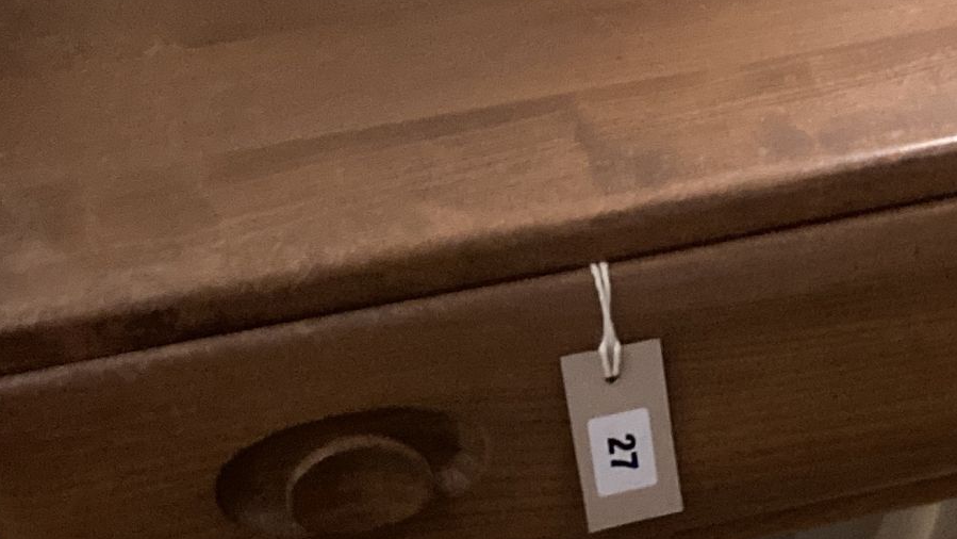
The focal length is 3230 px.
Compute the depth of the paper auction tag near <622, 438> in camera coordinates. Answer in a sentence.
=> The distance from the camera to the paper auction tag near <622, 438> comes out to 1.120 m.
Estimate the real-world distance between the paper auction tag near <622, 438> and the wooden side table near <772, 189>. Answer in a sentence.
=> The wooden side table near <772, 189> lies at a distance from the paper auction tag near <622, 438> of about 0.103 m.
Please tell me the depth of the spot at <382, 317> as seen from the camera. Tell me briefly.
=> The spot at <382, 317> is at a depth of 1.077 m.
